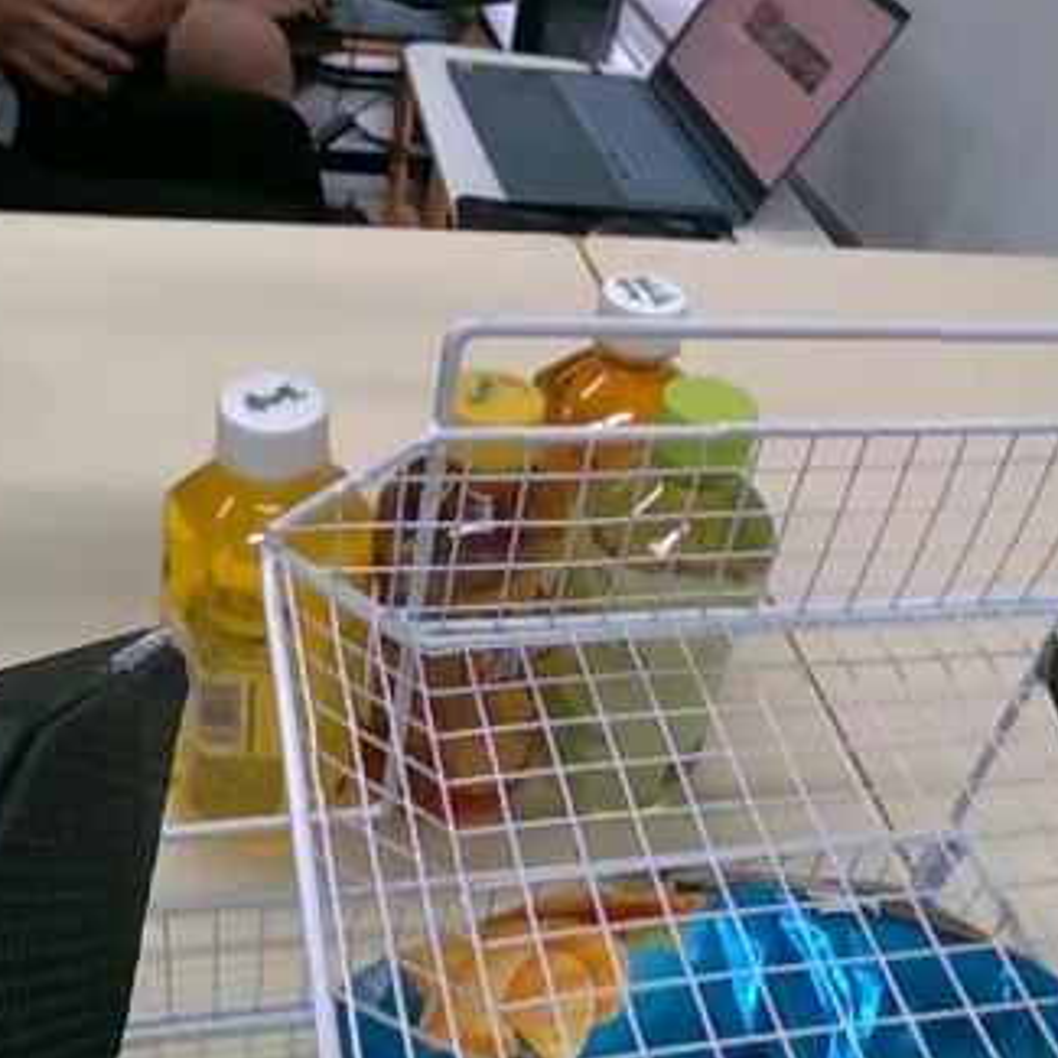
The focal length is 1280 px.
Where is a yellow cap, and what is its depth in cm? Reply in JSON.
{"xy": [499, 398], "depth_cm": 36.6}
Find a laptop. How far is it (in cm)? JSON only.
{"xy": [688, 144], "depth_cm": 114.2}
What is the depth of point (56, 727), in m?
0.07
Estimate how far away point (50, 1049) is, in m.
0.07
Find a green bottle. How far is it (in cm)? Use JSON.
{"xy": [678, 535], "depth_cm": 37.6}
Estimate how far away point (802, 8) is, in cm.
112.1
